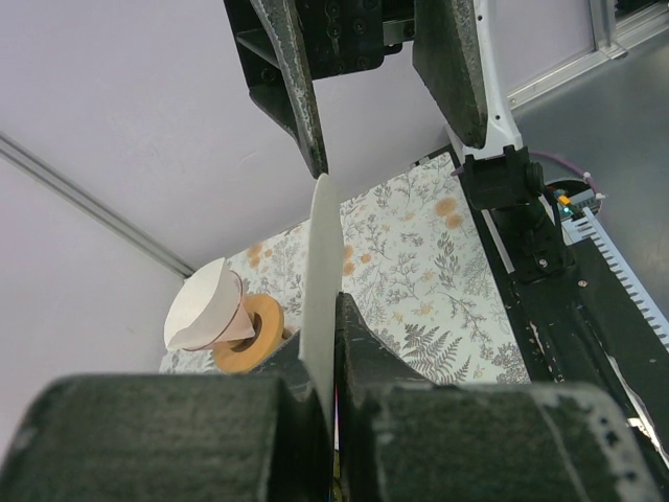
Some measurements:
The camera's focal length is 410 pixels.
- Distance of the point at (120, 124) from camera < 0.3 metres? Format: JSON
- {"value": false}
- Distance from camera: which is greater, the point at (640, 30) or the point at (471, 89)? Format: JSON
- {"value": "point at (640, 30)"}
- Depth comparison between the point at (177, 228) and the point at (391, 282): which is farther? Format: JSON
- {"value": "point at (177, 228)"}
- Compute the depth of the point at (195, 326) in camera coordinates. (Unit: m) Format: JSON
- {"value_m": 0.476}
- What's the depth to the point at (492, 368)? (Unit: m) Format: JSON
- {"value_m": 0.502}
- If I drew a straight line from the point at (177, 228) to the point at (195, 326), how long would it be? (Unit: m) Format: JSON
- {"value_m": 0.560}
